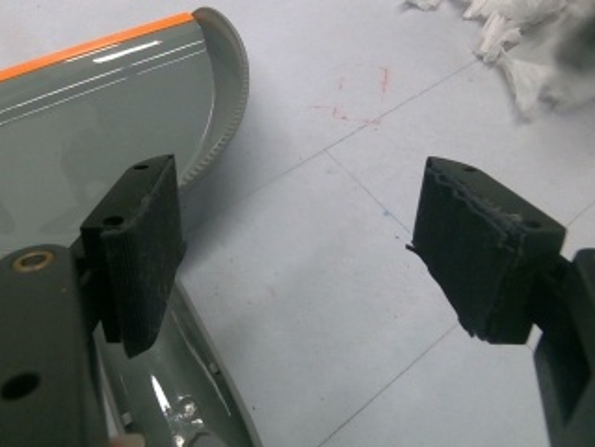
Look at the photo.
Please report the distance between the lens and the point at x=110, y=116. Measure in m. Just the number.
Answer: 0.197
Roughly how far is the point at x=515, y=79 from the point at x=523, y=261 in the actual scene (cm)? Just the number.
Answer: 18.3
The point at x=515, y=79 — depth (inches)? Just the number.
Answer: 8.7
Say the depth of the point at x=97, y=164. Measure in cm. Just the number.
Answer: 18.2
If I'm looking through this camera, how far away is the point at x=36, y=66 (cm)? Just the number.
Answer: 21.1
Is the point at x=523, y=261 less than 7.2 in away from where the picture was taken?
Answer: yes
